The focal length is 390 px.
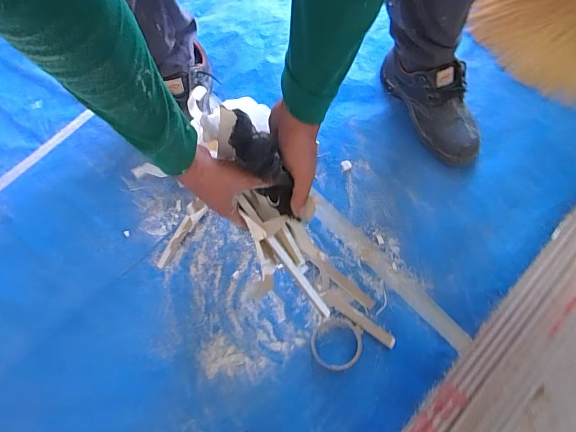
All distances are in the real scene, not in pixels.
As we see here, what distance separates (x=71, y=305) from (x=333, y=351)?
0.490m

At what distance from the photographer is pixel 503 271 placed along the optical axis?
0.703 m

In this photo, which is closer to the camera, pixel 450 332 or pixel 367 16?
pixel 367 16

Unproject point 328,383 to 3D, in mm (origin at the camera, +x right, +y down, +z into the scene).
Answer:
(68, 285, 662)

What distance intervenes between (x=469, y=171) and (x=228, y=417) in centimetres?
63.0

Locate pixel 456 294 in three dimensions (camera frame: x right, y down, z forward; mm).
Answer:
(301, 141, 695)

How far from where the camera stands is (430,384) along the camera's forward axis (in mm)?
650

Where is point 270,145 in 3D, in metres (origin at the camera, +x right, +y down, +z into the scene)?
(-0.020, -0.083, 0.453)

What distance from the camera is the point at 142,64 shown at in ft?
1.224

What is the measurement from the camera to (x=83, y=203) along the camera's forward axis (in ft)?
2.529

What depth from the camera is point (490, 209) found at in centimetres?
73.7

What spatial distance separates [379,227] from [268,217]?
0.297 metres

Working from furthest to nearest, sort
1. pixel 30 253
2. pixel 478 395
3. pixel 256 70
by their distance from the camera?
pixel 256 70
pixel 30 253
pixel 478 395

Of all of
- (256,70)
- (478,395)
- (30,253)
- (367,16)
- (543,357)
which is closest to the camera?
(367,16)

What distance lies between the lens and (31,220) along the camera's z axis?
763 millimetres

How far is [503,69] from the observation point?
33.51 inches

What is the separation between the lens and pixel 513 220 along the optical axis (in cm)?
73.0

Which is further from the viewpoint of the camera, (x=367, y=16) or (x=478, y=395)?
(x=478, y=395)

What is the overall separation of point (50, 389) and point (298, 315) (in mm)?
451

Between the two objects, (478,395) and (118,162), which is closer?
(478,395)

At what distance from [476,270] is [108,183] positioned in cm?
72.6

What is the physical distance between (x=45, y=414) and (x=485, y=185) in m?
0.892

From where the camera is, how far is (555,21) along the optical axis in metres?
0.850
